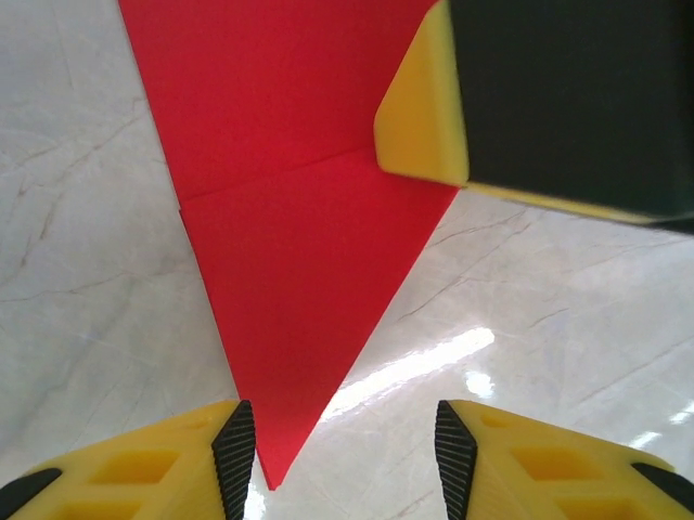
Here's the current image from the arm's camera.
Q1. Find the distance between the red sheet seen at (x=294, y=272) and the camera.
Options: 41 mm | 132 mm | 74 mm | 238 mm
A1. 132 mm

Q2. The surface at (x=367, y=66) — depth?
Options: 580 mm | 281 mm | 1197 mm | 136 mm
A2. 136 mm

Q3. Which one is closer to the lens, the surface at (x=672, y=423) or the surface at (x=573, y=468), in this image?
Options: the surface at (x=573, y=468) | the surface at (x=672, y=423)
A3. the surface at (x=573, y=468)

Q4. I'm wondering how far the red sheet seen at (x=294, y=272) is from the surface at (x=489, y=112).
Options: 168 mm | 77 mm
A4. 77 mm

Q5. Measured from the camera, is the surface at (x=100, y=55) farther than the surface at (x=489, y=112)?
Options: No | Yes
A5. Yes

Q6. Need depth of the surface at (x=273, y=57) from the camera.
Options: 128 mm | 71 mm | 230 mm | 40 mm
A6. 128 mm

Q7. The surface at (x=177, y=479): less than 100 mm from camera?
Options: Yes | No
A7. Yes

